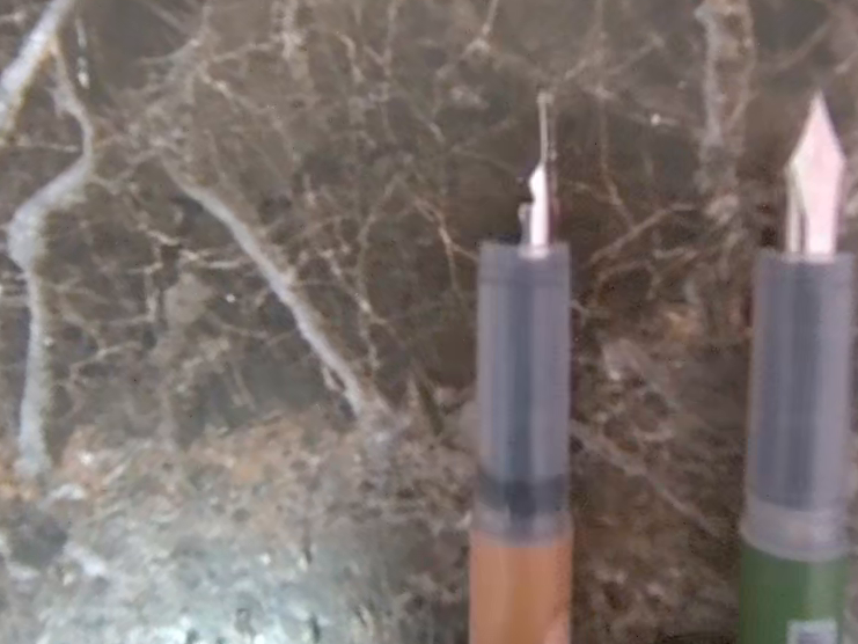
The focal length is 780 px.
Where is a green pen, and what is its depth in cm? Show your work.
Pixel: (806, 278)
Endpoints: (744, 516), (845, 521)
Size in pixels = √((845 − 744)² + (521 − 516)²) = 101 px
Physical size ≈ 1.1 cm
Distance = focal length × physical size / size in pixels = 780 × 1.1 / 101 = 8.5 cm
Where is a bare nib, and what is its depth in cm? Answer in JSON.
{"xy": [813, 167], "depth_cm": 8.4}
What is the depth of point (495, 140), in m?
0.094
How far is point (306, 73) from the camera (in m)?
0.094
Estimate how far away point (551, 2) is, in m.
0.092
